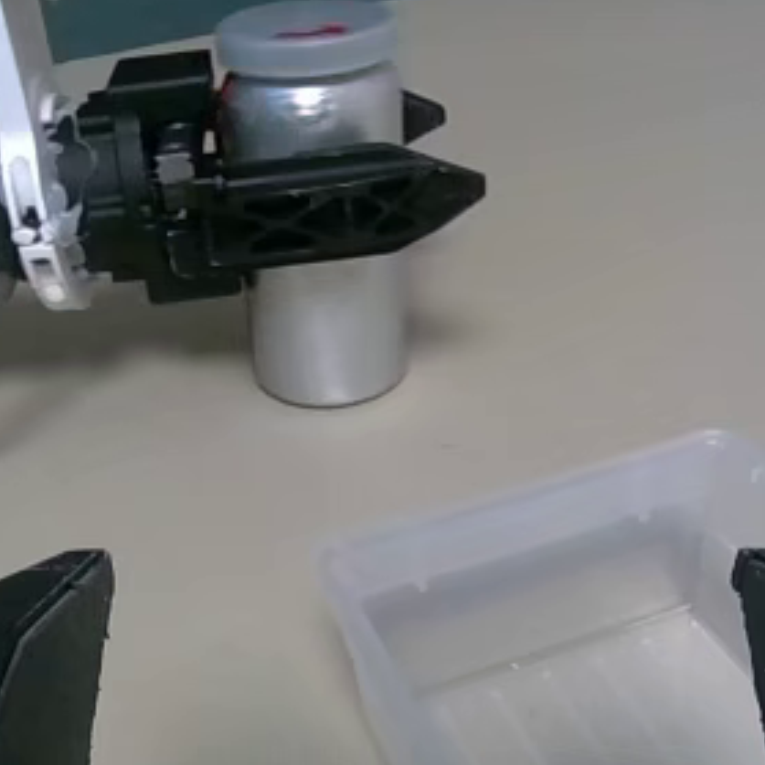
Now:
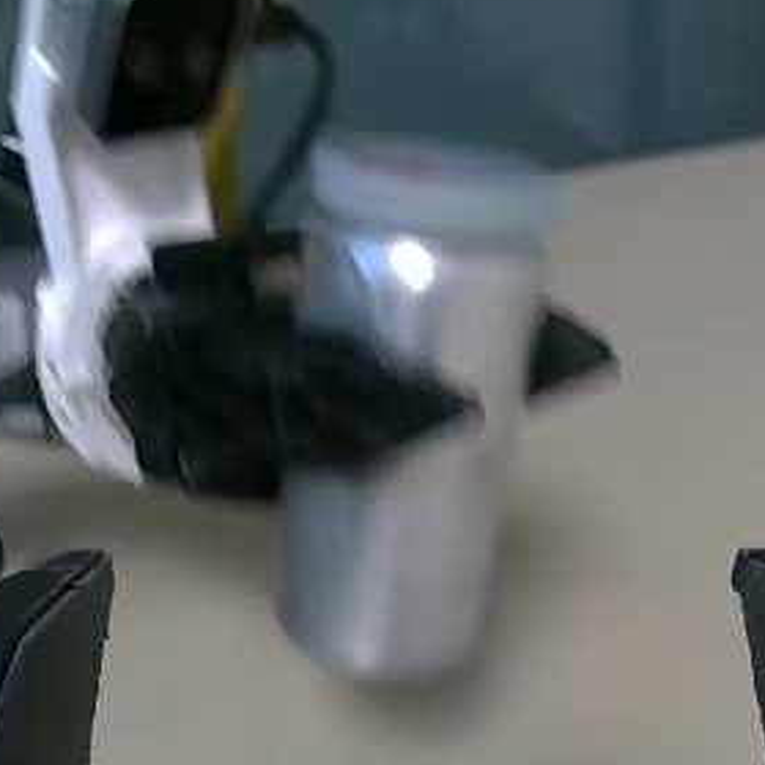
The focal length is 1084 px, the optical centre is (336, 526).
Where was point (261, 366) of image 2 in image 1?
moved
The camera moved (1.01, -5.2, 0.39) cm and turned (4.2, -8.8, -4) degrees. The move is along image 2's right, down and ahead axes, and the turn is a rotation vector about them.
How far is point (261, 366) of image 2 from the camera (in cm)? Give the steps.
Match in image 1: it moved, so can't triangulate
Estimated depth ≈ 23.5 cm
